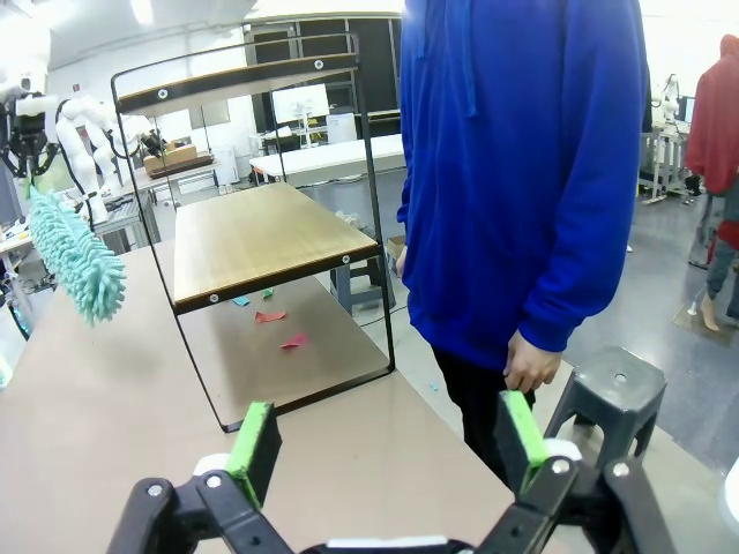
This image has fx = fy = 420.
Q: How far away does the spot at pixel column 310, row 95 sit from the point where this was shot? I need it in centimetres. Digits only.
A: 519.8
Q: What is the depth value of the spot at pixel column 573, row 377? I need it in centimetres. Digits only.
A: 103.4
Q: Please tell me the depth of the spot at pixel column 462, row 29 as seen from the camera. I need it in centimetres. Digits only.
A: 40.4
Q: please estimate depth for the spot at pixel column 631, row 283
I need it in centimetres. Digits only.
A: 212.9
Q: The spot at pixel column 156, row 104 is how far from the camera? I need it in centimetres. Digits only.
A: 26.9
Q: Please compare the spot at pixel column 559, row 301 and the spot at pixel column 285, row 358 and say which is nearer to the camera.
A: spot at pixel column 559, row 301
